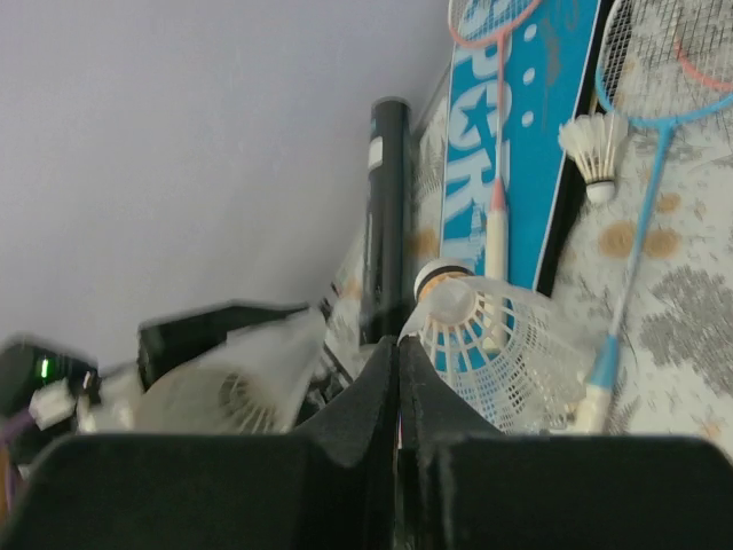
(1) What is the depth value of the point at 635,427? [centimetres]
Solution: about 40.9 cm
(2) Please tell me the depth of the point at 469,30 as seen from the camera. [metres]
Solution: about 0.714 m
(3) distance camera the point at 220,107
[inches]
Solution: about 28.2 in
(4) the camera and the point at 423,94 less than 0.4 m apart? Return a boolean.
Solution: false
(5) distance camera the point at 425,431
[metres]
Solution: about 0.075 m
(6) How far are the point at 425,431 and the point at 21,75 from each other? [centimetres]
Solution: about 71.7 cm
